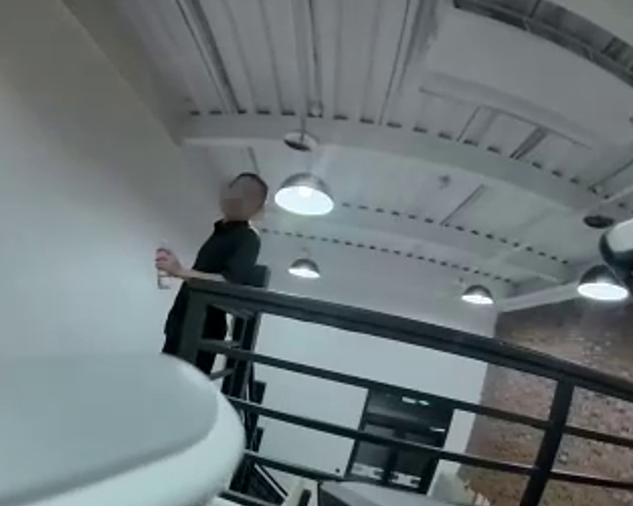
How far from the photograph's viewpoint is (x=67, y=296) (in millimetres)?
1732

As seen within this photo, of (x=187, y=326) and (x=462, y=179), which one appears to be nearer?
(x=187, y=326)

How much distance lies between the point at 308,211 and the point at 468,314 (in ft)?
15.837

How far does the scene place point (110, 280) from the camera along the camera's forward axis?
2.226 metres

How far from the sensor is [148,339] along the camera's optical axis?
296.3 centimetres

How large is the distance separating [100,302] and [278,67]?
99.37 inches

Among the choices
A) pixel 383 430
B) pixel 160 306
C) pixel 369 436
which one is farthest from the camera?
pixel 383 430

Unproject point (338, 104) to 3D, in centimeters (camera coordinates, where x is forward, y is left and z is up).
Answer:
(299.5, -25.6, 139.5)

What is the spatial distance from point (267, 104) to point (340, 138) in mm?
771

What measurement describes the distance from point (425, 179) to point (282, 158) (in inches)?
68.59

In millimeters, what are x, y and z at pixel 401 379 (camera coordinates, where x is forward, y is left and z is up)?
(5834, -1765, -2353)

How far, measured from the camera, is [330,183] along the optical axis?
443.2 cm

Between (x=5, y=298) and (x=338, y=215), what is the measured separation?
4408 millimetres

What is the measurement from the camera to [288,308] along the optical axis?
1.043 metres

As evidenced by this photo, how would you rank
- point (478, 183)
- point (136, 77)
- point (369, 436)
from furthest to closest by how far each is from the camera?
point (478, 183), point (136, 77), point (369, 436)

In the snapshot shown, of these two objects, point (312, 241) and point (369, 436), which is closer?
point (369, 436)

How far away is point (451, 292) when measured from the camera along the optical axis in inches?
250.38

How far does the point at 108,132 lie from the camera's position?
203.5 centimetres

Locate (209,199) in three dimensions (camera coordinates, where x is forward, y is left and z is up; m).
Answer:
(4.163, 1.430, 0.793)

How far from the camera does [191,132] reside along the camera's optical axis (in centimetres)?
312.3

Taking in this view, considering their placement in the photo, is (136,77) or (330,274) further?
(330,274)

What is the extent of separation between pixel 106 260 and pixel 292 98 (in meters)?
2.265

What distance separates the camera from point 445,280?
252.72 inches
